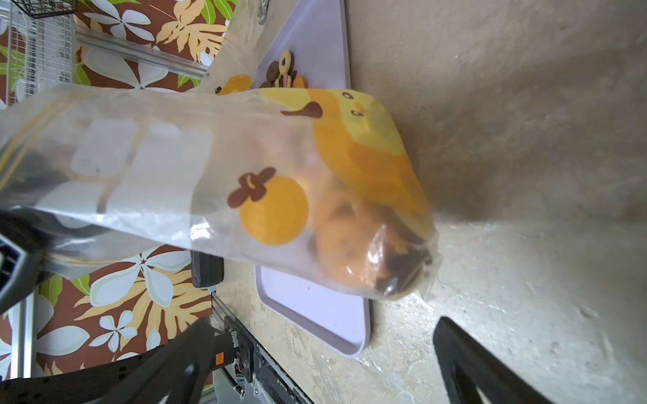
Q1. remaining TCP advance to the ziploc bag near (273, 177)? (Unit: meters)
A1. 0.032 m forward.

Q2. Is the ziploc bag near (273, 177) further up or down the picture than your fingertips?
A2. In the picture, the ziploc bag near (273, 177) appears further up.

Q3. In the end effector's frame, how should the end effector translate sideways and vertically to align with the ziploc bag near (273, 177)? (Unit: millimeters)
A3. Move 22 mm to the left and 52 mm up.

